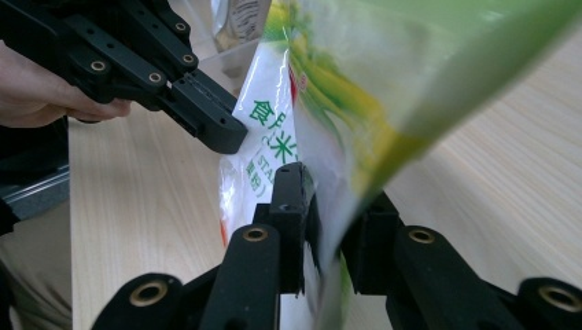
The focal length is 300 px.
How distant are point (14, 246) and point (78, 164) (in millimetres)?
151

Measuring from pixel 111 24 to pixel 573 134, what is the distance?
324 mm

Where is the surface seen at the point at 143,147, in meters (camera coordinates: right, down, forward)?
(-0.139, -0.016, 0.281)

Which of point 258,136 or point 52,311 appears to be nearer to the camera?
point 258,136

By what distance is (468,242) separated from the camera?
190mm

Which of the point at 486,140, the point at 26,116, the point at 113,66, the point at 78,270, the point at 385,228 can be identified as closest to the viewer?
the point at 385,228

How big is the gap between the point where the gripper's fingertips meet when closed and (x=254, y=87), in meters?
0.055

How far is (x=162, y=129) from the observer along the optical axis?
0.293 m

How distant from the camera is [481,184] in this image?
21.3 centimetres

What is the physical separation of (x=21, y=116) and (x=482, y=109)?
1.106 feet

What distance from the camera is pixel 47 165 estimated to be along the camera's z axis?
1.156m

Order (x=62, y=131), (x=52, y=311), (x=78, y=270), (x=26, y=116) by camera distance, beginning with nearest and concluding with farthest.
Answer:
(x=26, y=116), (x=78, y=270), (x=52, y=311), (x=62, y=131)

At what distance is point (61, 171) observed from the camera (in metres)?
1.153

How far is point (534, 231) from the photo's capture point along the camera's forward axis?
189 millimetres

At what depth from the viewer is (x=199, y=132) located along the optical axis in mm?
148

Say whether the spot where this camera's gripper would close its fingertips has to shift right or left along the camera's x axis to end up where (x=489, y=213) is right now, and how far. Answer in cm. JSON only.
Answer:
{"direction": "right", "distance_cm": 12.5}

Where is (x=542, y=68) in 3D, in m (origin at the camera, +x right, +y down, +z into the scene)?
(0.237, -0.091, 0.279)

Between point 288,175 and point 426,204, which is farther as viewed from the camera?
point 426,204

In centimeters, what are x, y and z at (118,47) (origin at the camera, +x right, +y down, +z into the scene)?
(-8.1, -5.5, 13.9)

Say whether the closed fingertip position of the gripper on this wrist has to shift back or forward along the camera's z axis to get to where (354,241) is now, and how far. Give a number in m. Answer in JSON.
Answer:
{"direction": "back", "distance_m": 0.033}

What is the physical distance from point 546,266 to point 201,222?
0.226 metres

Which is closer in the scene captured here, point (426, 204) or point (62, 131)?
point (426, 204)

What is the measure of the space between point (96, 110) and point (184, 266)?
0.113 metres

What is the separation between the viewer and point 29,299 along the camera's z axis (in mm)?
305

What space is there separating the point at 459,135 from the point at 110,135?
0.324 m

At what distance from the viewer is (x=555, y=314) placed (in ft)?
0.165

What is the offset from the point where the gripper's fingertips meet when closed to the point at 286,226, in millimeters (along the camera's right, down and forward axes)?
(-10, 9, -38)
